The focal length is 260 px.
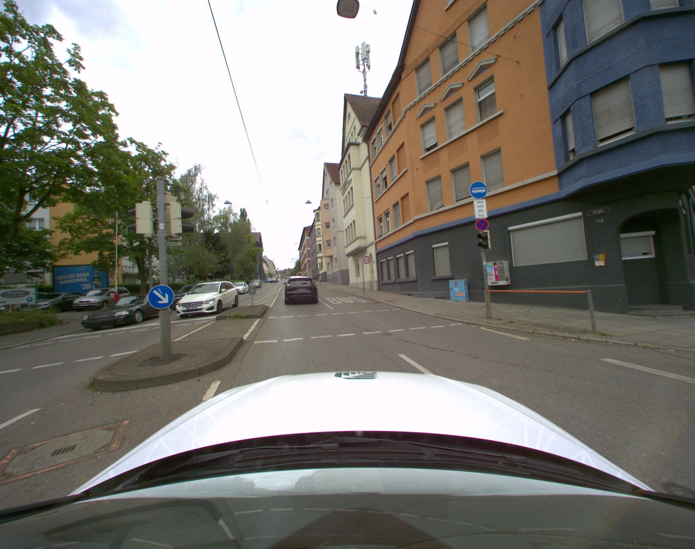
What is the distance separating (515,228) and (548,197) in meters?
1.60

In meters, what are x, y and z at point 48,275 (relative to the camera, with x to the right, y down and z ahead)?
(-31.19, 0.23, 26.68)

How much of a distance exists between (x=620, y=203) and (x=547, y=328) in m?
5.22

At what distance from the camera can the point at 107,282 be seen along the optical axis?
74.8 feet

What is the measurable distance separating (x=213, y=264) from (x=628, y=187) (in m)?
36.7

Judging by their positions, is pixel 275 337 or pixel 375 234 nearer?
pixel 275 337

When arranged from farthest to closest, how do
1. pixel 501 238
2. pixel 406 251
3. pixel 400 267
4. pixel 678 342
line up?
pixel 400 267 > pixel 406 251 > pixel 501 238 > pixel 678 342

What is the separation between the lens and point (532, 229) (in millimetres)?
10641

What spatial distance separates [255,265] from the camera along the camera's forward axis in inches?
2929

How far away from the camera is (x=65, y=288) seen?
22.0m

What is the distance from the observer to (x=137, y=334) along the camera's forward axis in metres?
8.55

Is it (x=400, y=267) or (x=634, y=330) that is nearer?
(x=634, y=330)

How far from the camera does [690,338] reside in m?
5.59

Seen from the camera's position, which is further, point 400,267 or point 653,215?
point 400,267

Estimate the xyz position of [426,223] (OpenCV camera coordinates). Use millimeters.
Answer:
(4170, -2770, 14716)

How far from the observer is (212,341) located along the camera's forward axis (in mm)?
5881

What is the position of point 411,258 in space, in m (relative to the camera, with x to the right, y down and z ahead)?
(3.83, -0.95, 16.76)

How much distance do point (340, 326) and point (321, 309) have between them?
4.60 meters

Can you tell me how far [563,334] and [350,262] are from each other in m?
25.9

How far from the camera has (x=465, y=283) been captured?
41.3 ft

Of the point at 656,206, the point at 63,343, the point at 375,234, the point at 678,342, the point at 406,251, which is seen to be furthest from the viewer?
the point at 375,234

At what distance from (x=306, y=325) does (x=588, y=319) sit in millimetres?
8527

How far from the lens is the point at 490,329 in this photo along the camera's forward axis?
730 cm
